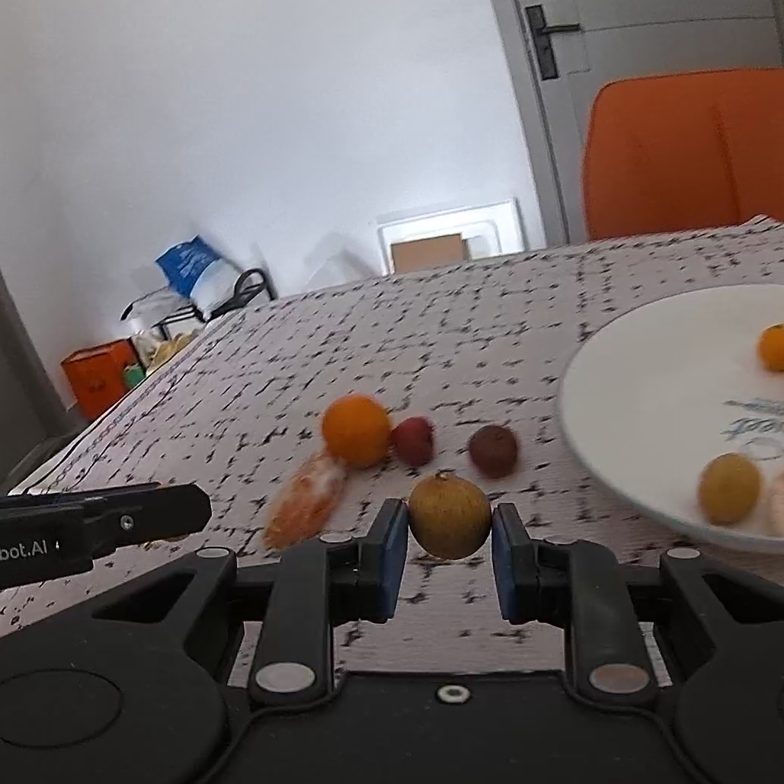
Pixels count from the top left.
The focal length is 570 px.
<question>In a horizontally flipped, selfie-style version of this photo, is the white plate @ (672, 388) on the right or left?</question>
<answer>left</answer>
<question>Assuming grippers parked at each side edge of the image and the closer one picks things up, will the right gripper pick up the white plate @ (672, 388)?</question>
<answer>yes</answer>
